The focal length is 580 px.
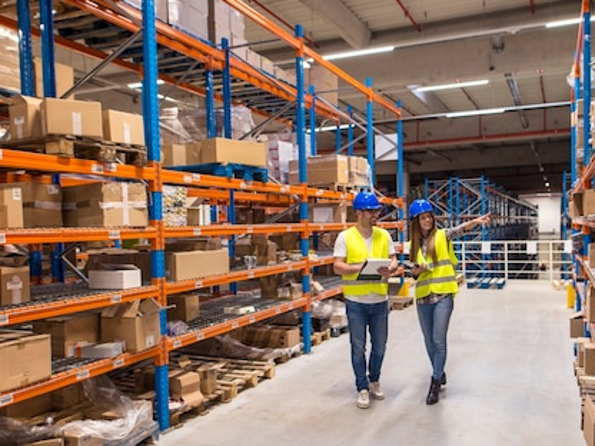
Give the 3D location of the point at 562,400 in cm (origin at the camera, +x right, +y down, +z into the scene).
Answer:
(264, 177, 565)

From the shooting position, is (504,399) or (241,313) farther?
(241,313)

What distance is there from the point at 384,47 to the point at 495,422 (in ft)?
28.6

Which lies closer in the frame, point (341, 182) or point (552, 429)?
point (552, 429)

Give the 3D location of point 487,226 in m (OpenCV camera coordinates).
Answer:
(6.38, 0.12, 19.41)

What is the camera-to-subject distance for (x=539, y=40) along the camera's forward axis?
1217 centimetres

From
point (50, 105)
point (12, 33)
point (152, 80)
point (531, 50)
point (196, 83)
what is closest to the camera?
point (50, 105)

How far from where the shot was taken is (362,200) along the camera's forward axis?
18.6ft

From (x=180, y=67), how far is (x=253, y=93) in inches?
73.8

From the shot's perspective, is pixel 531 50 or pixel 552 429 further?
pixel 531 50

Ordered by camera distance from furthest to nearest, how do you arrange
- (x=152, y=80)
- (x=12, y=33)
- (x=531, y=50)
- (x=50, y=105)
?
(x=531, y=50), (x=12, y=33), (x=152, y=80), (x=50, y=105)

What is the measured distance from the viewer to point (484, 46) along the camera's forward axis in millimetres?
12695

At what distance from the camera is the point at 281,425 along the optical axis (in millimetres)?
5254

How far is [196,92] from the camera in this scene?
923cm

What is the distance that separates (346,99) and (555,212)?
2841cm

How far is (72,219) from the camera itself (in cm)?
495

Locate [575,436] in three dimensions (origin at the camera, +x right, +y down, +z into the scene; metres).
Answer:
(2.33, 1.79, 4.73)

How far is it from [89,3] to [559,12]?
9174 mm

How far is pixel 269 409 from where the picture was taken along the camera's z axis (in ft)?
18.7

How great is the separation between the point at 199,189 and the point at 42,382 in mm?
4490

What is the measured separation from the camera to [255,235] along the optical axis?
849 cm

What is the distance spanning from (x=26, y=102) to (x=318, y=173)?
5.33 meters

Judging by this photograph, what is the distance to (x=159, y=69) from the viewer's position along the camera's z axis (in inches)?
317
